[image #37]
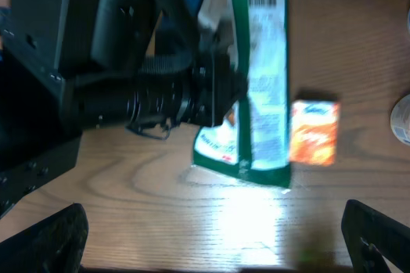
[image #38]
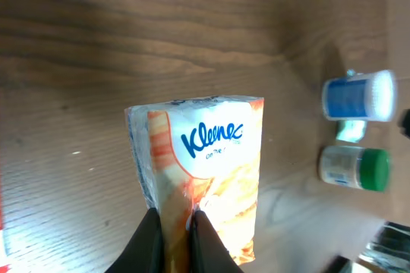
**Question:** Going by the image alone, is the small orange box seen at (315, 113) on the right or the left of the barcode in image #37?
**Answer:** left

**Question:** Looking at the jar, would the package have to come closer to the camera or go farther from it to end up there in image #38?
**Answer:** farther

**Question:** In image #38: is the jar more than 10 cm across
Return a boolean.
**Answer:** false

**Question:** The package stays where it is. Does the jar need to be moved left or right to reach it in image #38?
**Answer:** left

